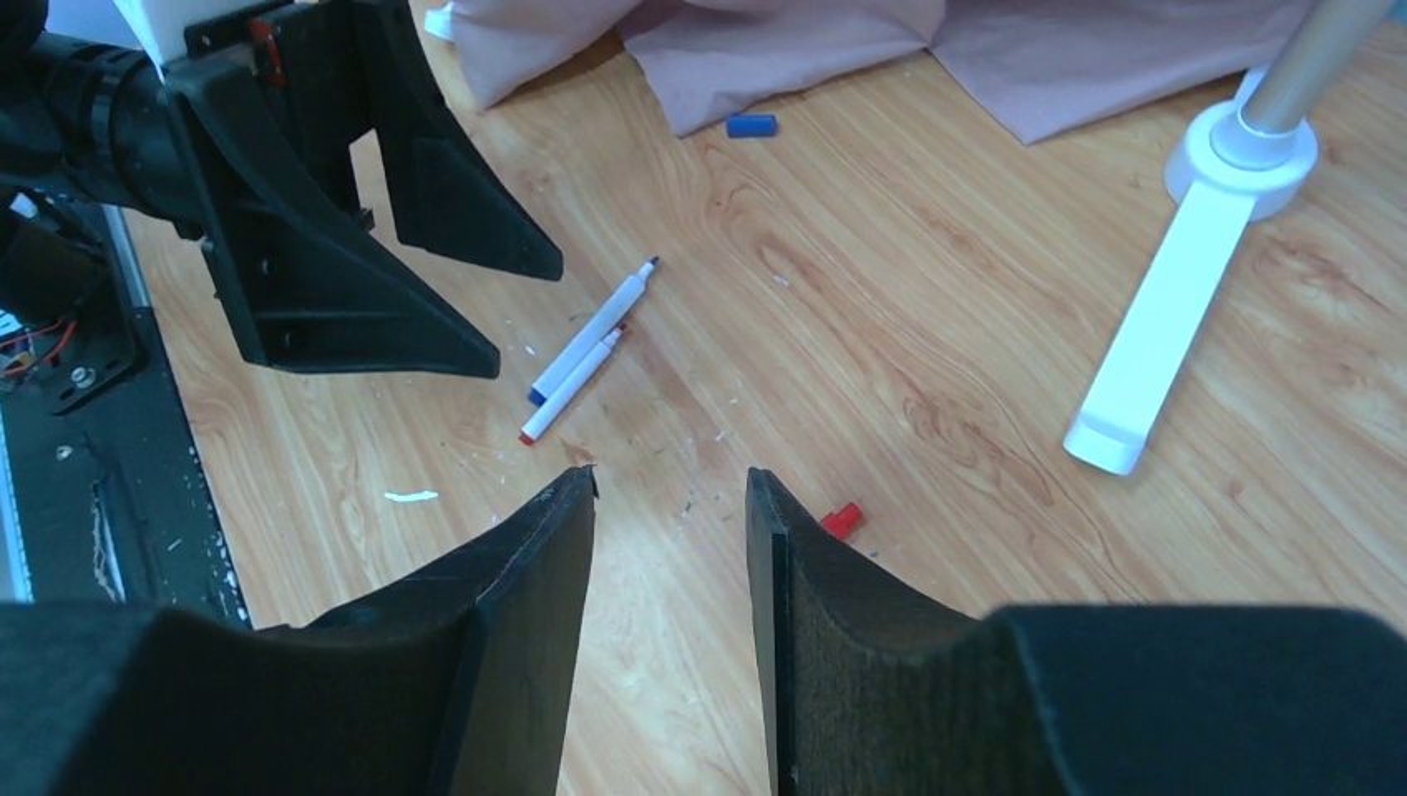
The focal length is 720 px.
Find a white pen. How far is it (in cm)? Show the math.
Pixel: (628, 294)
Opposite edges: (532, 402), (657, 261)
Size in pixels = √((657 - 532)² + (402 - 261)²) = 188 px
Physical size ≈ 11.0 cm
Depth = focal length × physical size / size in pixels = 720 × 11.0 / 188 = 42.1 cm
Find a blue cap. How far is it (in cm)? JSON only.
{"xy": [749, 125], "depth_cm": 44.2}
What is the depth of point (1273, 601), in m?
0.296
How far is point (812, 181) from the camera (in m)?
0.426
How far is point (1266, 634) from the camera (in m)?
0.032
